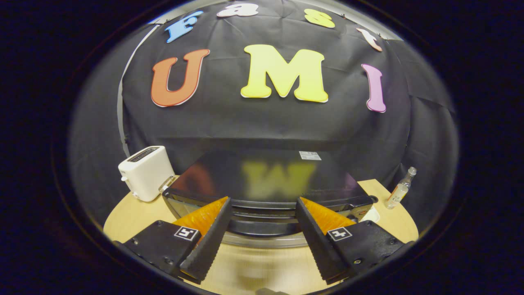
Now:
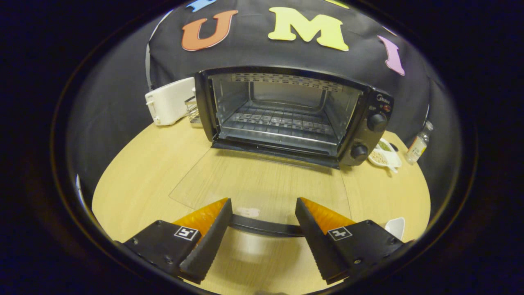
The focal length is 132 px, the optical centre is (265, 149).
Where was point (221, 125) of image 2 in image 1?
hidden
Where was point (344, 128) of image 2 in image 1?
hidden
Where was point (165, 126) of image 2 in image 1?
[145, 202]
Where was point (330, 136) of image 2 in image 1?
hidden
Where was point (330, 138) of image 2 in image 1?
hidden
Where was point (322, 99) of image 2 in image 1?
hidden
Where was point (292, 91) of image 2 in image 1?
hidden
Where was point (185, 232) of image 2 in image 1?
on the gripper
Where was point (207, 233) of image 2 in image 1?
on the gripper
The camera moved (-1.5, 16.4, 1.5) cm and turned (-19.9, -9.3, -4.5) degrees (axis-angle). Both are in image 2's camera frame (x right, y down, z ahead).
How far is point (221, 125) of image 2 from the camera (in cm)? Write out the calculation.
Match in image 1: hidden, so can't triangulate
Depth ≈ 26.7 cm
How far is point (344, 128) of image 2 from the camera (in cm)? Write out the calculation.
Match in image 1: hidden, so can't triangulate
Depth ≈ 21.1 cm
